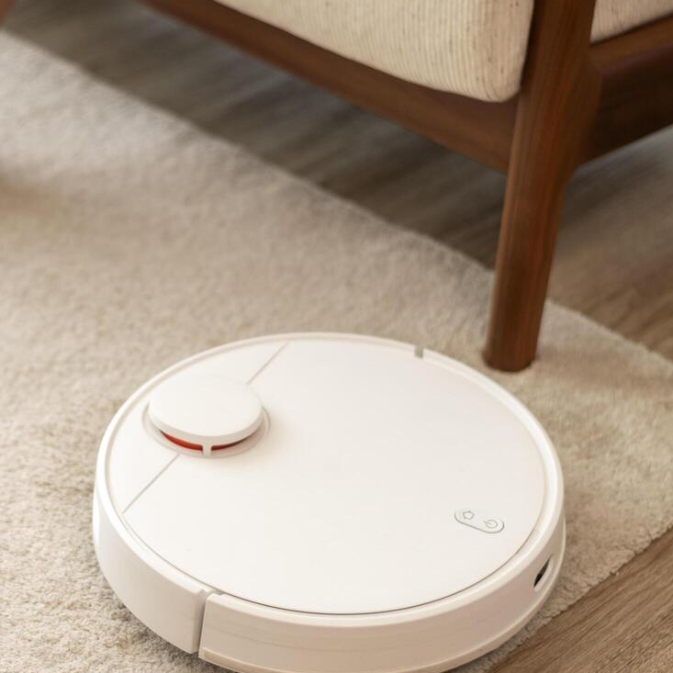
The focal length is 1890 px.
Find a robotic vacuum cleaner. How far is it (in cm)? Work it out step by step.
Position in the image: (329, 508)
Edges: (93, 496), (560, 524)
Size in the image = √((560 − 93)² + (524 − 496)²) = 468 px
Physical size ≈ 34.5 cm
Distance = focal length × physical size ÷ size in the image = 1890 × 34.5 ÷ 468 = 139.3 cm
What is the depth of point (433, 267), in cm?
177.6
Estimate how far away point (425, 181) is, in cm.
192.7
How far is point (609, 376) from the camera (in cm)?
163.8
